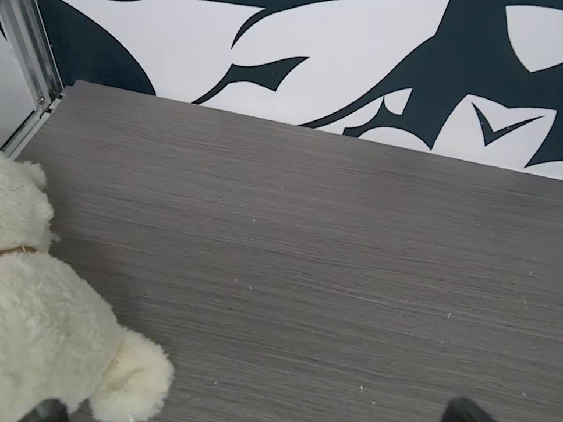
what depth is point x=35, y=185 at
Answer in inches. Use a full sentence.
Measured from the camera, point x=35, y=185 is 14 in away.
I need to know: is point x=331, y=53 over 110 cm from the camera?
No.
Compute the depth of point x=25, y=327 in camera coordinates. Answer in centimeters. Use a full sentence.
The z-distance from the camera to point x=25, y=327 is 22 cm.
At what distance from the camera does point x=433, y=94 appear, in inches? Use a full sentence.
Looking through the camera, point x=433, y=94 is about 20 in away.
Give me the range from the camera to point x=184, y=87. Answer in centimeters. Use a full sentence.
Point x=184, y=87 is at a depth of 52 cm.
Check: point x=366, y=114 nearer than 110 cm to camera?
Yes.
